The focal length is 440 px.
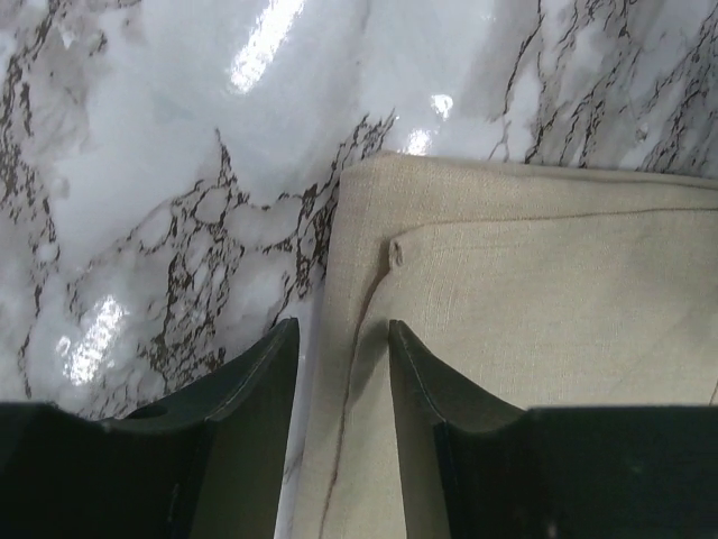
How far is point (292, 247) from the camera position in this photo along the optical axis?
0.493 feet

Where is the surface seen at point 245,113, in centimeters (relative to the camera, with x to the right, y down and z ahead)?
(-3.6, -5.0, 13.5)

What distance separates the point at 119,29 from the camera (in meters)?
0.120

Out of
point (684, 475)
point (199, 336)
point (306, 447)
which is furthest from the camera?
point (306, 447)

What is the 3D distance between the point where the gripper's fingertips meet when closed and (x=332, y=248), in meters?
0.028

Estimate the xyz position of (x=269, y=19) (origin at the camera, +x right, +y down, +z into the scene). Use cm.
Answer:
(-2.8, -7.7, 13.1)

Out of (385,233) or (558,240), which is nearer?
(385,233)

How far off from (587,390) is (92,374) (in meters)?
0.208

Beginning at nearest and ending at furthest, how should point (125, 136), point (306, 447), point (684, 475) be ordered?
point (684, 475) < point (125, 136) < point (306, 447)

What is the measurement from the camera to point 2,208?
0.396 feet

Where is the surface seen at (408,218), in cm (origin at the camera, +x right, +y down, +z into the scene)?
(1.7, -2.0, 15.5)

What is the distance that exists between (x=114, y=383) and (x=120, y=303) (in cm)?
2.7

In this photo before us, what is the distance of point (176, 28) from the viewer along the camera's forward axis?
0.406 feet

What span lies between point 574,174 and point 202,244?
144 millimetres

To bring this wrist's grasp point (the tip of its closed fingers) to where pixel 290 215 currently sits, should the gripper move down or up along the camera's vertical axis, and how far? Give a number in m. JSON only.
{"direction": "up", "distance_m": 0.039}

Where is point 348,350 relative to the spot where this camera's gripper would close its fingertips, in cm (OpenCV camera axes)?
(0.1, 0.9, 1.2)

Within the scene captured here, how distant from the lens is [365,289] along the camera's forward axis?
0.513ft

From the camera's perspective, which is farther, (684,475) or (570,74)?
(570,74)

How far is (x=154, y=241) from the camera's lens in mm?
136

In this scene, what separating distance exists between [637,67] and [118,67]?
0.194m

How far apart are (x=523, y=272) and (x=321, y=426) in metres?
0.100

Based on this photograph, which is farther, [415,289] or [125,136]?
[415,289]

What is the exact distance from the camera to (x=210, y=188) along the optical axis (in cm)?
13.7

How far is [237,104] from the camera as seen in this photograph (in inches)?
5.28

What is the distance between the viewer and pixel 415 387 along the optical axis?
0.290 ft

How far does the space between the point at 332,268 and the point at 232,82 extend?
67mm

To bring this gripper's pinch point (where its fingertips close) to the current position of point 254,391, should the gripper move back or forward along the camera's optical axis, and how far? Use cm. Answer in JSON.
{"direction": "back", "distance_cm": 6.1}
